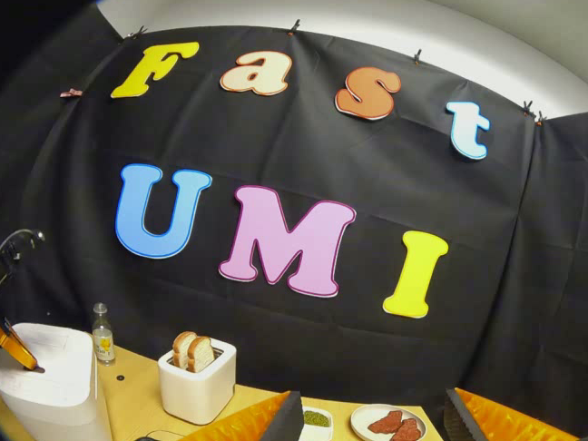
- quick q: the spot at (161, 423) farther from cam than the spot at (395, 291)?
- no
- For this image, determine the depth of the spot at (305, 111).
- ~88.2 cm
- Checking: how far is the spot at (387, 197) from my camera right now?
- ~86.7 cm
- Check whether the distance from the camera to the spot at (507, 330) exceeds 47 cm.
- yes
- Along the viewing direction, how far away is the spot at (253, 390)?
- ~66.7 cm
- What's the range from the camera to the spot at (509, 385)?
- ~63.5 cm
